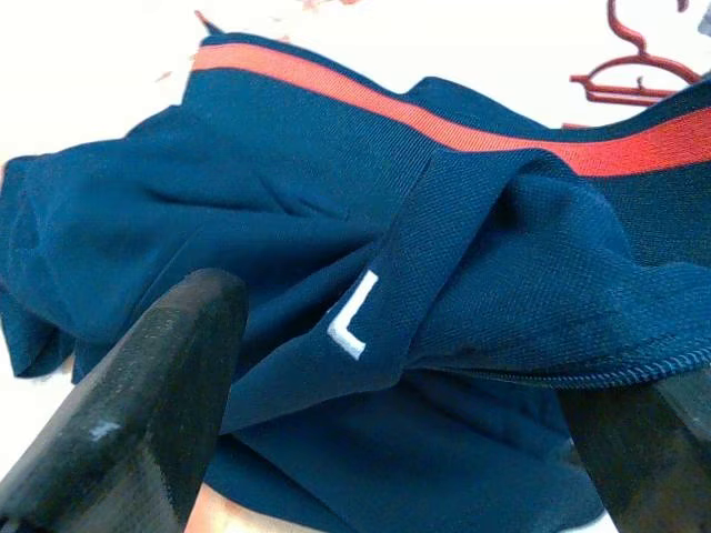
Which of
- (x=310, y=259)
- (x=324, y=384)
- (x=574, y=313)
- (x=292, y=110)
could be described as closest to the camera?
(x=574, y=313)

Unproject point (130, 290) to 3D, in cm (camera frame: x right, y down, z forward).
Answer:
(-6.7, 0.7, 13.0)

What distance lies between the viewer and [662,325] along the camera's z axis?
0.062m

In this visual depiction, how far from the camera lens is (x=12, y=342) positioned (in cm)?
18.5

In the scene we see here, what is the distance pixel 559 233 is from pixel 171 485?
69mm

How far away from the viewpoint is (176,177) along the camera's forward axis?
0.138 m

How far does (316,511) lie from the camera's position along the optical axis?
14.6cm

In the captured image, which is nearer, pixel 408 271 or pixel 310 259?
pixel 408 271

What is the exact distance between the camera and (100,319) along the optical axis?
0.132 m

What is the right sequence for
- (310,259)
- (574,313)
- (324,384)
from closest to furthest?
1. (574,313)
2. (324,384)
3. (310,259)

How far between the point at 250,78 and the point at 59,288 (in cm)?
9.4

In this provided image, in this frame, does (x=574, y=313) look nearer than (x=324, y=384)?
Yes

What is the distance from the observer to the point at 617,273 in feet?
0.214

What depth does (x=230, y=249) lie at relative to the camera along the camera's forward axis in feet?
0.400

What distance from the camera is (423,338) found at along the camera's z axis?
3.14 inches

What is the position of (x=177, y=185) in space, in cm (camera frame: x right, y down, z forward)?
(-5.6, -2.4, 13.6)

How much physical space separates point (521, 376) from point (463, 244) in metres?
0.023

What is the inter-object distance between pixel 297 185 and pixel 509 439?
100 mm

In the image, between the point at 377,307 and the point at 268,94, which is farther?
the point at 268,94

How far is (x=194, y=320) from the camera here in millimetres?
73

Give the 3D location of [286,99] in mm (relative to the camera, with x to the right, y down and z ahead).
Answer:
(-25, -57, 154)

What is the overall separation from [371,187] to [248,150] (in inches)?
1.67
